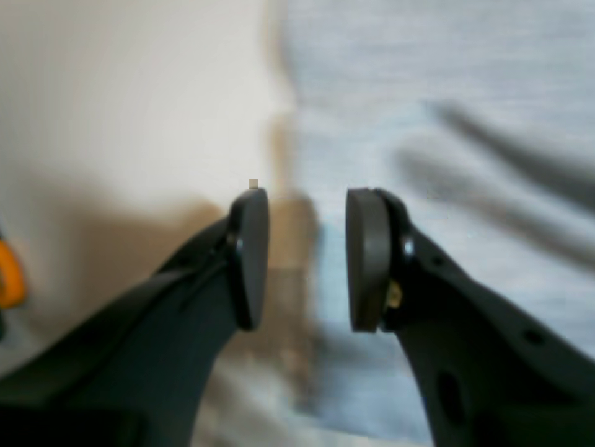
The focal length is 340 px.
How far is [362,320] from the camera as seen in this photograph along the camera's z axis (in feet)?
0.310

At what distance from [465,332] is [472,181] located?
3.60 inches

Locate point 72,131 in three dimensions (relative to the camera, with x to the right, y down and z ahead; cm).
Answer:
(-15.1, -6.2, 23.5)

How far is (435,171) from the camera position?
0.477 feet

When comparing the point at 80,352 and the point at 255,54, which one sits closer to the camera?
the point at 80,352

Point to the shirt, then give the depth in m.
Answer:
[470, 187], 0.140 m

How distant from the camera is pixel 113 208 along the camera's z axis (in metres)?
0.227

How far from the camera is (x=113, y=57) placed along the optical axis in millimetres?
217

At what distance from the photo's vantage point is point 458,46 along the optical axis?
0.135m

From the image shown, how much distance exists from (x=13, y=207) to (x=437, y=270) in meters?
0.305

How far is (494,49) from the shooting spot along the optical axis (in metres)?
0.129

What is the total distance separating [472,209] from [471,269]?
0.026m

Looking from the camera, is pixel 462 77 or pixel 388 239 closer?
pixel 388 239

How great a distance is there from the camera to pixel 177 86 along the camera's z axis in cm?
20.2

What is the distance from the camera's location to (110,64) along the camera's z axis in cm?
21.9

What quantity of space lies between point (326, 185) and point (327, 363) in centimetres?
9.1

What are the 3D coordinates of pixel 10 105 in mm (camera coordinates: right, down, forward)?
(-208, -85, 254)

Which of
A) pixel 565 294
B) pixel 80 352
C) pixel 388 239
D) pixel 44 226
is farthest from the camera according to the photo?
pixel 44 226
